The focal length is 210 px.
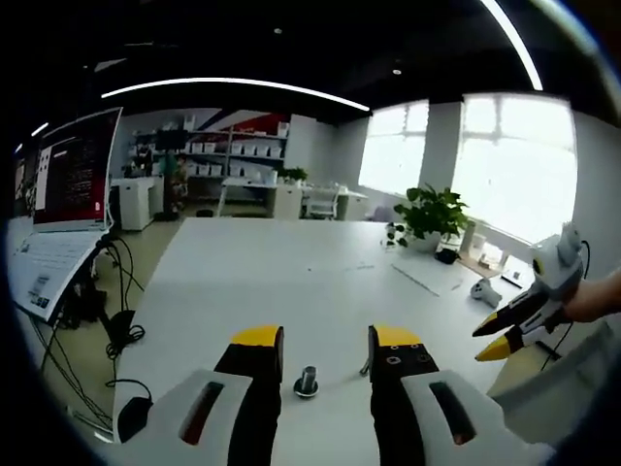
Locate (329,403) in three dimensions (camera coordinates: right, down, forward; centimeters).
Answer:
(1.1, 25.8, 23.6)

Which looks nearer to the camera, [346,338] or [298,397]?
[298,397]

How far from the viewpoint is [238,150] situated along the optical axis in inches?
191.94

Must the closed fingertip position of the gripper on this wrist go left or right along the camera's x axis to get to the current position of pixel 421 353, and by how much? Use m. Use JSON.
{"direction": "right", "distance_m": 0.048}

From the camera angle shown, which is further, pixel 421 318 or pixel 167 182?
pixel 167 182

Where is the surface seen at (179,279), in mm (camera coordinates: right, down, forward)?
(-401, 124, 464)

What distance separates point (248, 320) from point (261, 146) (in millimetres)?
5590

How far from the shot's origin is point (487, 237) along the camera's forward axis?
1851mm

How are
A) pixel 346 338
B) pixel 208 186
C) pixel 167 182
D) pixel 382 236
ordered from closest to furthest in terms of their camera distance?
pixel 346 338 < pixel 382 236 < pixel 167 182 < pixel 208 186

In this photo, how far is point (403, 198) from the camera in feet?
10.823

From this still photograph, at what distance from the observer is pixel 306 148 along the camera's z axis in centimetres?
550.6

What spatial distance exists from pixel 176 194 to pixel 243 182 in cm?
172.8

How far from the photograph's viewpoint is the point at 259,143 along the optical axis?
16.574 feet

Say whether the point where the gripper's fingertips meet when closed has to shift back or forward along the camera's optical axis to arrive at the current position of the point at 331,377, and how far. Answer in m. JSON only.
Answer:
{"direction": "forward", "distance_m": 0.164}

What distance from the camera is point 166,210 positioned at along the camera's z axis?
3.138 m

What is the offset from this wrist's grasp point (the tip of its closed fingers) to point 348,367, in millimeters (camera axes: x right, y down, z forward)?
(51, 189, 189)

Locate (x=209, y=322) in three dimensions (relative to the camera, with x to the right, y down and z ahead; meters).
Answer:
(-0.237, 0.184, 0.355)

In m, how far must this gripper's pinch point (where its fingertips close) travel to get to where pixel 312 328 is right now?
0.319

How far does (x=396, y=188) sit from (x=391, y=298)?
3.318 meters

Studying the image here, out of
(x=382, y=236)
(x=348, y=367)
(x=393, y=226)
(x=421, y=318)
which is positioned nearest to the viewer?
(x=348, y=367)

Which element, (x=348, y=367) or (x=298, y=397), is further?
(x=348, y=367)

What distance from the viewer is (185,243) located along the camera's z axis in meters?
0.679

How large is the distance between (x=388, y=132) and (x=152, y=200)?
4.761 metres

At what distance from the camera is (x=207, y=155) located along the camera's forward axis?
4589mm

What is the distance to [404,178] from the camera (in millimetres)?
3316

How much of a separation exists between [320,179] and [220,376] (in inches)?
239.90

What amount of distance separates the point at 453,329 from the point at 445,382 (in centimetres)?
51.9
